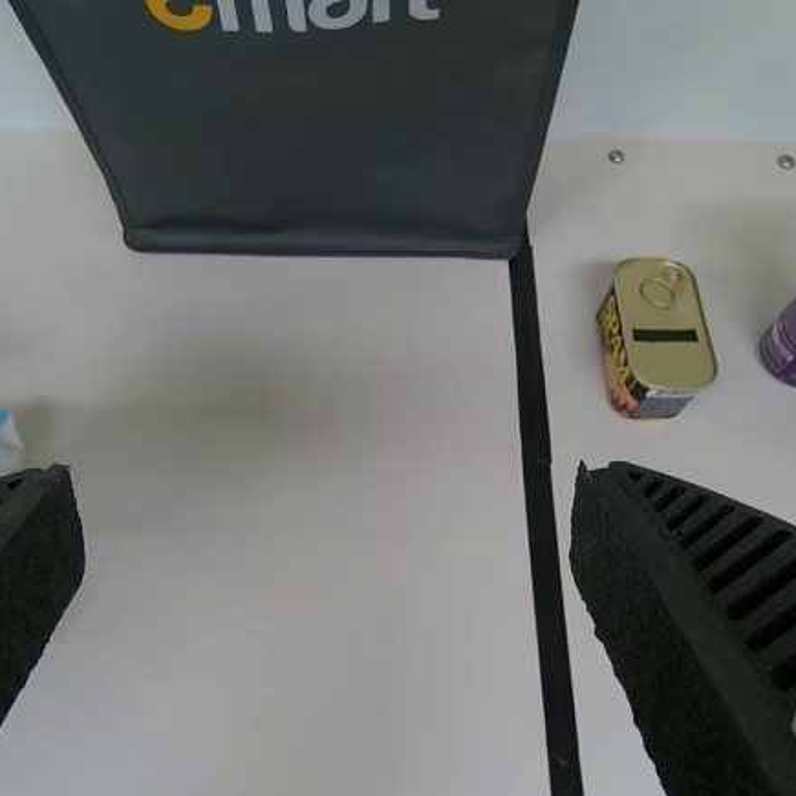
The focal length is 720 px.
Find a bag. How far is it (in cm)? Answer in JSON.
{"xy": [253, 127], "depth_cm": 44.8}
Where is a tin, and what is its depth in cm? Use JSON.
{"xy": [656, 337], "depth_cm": 46.4}
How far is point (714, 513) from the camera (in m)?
0.095
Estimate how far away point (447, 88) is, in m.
0.421
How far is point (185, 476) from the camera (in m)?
0.469
